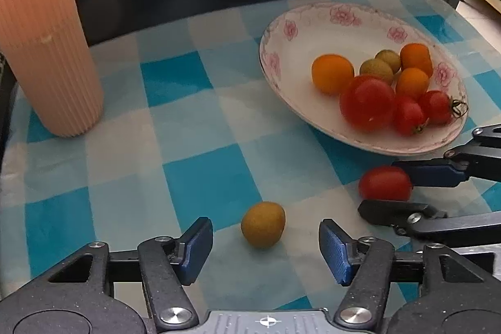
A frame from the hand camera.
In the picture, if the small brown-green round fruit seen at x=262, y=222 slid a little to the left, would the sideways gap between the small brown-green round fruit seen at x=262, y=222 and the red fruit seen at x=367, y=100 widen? yes
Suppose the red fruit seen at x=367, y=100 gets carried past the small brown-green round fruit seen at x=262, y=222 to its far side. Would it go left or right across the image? left
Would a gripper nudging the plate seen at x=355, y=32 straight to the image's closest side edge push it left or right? right
